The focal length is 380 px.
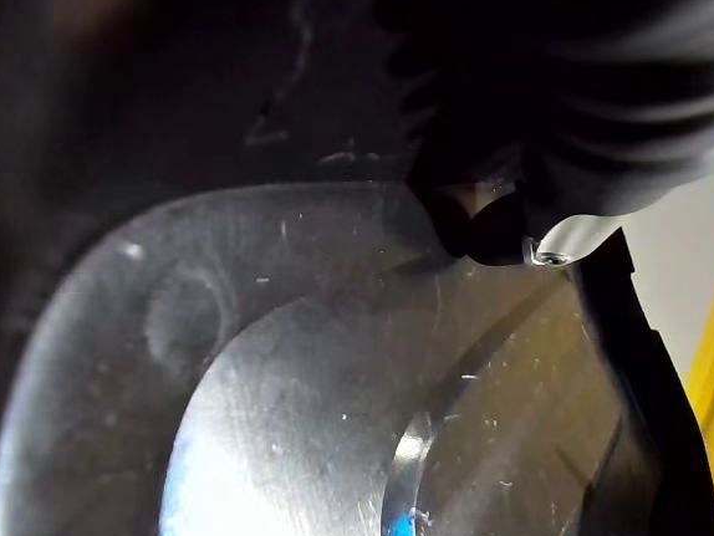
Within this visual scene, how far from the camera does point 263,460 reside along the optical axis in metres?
0.08

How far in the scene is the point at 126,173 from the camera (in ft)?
0.26

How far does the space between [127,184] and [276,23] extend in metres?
0.05

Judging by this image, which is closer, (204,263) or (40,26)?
(40,26)

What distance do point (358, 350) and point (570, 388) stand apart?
0.314 feet

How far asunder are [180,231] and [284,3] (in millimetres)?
51

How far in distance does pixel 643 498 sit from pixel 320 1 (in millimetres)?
173

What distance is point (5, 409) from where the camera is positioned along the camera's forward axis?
6.4 cm

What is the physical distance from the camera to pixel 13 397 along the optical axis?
6.5 cm

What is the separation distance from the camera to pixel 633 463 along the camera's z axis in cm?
12.9

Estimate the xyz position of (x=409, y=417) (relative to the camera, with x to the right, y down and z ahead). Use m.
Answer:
(0.015, 0.042, 0.103)

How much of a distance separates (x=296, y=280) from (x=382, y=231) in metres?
0.03

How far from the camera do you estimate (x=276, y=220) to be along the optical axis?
0.293ft

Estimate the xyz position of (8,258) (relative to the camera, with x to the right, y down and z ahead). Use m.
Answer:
(-0.057, -0.002, 0.065)

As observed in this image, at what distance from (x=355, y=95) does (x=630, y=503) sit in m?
0.16

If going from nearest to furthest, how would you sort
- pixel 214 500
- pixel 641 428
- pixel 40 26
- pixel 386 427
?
1. pixel 40 26
2. pixel 214 500
3. pixel 386 427
4. pixel 641 428

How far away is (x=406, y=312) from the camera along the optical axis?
0.10 metres

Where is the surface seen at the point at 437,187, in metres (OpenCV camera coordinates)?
(0.023, -0.023, 0.106)

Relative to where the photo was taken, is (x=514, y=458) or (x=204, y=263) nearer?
(x=204, y=263)

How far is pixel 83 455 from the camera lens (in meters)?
0.07

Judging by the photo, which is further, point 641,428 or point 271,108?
point 641,428

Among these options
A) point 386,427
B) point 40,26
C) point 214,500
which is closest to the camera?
point 40,26

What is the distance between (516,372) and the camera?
0.422 feet
